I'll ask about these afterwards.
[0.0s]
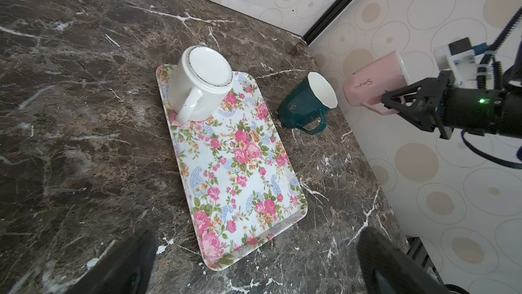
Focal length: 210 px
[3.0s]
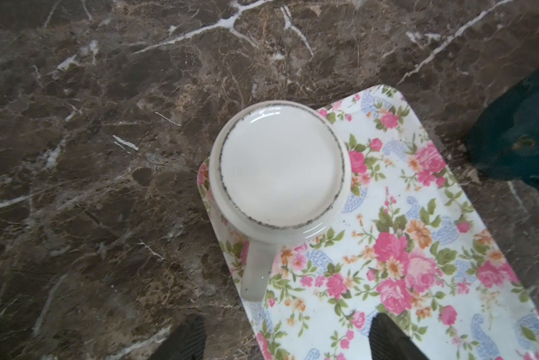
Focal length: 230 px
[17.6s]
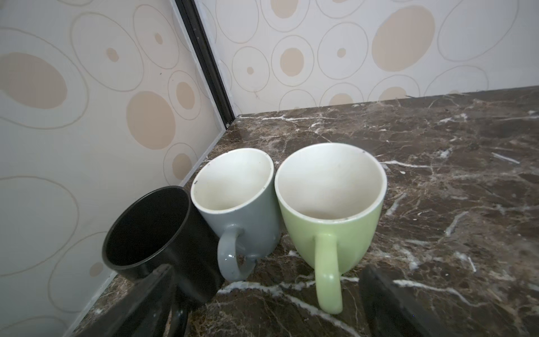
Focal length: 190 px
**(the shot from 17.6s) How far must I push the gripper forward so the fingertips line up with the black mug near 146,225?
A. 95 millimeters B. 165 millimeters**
A

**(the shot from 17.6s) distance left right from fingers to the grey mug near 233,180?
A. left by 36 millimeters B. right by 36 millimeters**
A

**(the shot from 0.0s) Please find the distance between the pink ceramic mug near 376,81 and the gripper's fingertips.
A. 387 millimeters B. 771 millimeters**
A

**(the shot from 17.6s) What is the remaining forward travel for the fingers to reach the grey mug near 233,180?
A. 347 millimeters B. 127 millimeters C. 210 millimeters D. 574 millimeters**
B

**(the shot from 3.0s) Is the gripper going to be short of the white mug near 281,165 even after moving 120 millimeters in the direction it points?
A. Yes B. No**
B

